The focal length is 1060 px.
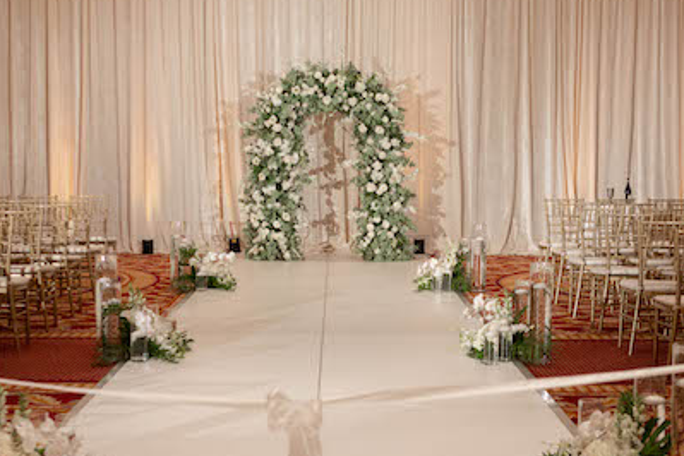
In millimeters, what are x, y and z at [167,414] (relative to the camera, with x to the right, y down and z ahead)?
(-913, 971, 5499)

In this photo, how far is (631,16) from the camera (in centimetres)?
1563

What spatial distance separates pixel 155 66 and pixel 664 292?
9949 mm

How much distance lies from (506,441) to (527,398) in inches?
37.2

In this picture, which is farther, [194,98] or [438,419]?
[194,98]

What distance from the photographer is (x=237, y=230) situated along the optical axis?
1558cm

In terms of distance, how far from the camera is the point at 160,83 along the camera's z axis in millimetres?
15516

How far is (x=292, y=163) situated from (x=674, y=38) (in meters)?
6.28

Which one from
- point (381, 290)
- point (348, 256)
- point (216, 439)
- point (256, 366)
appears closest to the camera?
point (216, 439)

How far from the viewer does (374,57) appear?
1550cm

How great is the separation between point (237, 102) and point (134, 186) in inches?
76.6

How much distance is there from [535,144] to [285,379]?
393 inches

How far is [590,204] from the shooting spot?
1144cm

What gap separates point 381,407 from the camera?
569cm

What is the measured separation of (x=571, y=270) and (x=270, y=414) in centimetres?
700

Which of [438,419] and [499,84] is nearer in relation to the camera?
[438,419]

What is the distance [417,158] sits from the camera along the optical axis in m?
15.7

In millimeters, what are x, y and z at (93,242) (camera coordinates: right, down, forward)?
(-2542, 150, 10831)

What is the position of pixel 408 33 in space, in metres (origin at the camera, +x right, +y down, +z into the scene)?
(0.98, -2.84, 15.54)

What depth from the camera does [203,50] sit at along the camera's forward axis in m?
15.5

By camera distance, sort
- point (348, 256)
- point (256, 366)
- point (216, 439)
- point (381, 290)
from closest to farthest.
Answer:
point (216, 439)
point (256, 366)
point (381, 290)
point (348, 256)

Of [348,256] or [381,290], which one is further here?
[348,256]

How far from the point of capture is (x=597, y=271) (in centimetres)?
871
